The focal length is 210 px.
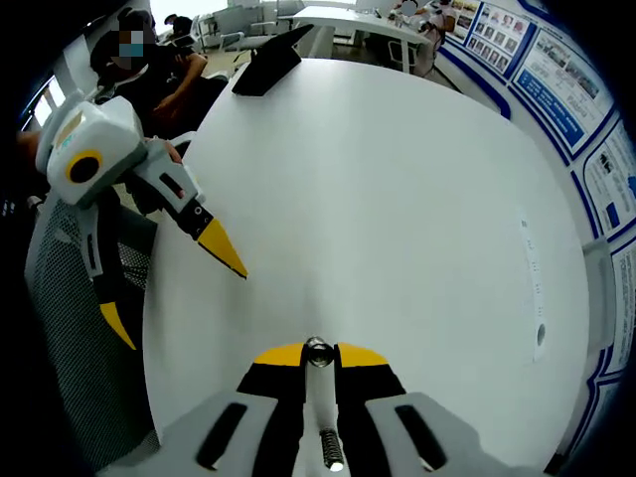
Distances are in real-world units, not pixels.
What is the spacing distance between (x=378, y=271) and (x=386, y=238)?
0.039m

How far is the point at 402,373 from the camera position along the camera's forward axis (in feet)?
0.562

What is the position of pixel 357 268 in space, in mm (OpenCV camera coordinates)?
(35, 23, 206)

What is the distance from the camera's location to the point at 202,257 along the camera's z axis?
0.197 metres

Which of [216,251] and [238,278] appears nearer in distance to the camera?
[216,251]

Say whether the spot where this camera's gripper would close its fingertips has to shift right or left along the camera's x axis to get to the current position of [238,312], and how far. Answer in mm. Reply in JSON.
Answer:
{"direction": "left", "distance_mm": 83}

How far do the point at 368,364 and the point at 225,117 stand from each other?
1.243ft

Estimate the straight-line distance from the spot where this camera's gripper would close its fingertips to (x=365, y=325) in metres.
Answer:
0.073

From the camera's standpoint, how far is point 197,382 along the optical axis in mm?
151

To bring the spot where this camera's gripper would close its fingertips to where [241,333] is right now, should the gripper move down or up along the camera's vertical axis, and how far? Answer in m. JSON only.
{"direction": "down", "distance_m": 0.021}

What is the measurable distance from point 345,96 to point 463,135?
25.5cm

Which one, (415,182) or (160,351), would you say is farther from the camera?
(415,182)

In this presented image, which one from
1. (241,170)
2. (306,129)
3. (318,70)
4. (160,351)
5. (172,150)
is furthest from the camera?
(318,70)

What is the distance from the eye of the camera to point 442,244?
22.3cm

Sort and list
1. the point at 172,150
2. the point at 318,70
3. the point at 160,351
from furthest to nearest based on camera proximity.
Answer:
the point at 318,70 > the point at 160,351 > the point at 172,150

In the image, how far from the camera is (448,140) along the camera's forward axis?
30.1cm

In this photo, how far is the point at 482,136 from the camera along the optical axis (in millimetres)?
335

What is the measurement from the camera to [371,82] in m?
0.350

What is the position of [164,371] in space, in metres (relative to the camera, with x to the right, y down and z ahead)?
(-0.170, 0.136, 0.148)

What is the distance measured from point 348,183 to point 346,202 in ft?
0.090

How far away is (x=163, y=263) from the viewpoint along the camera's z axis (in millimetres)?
190

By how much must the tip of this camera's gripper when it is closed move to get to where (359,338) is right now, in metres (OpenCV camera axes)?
(0.031, 0.025, 0.057)

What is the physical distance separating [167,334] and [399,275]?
0.257 metres

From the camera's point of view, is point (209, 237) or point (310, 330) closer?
point (209, 237)

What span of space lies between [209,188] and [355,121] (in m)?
0.236

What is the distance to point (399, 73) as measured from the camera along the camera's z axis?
402 millimetres

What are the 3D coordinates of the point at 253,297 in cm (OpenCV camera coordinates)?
(-6.4, 4.9, 18.8)
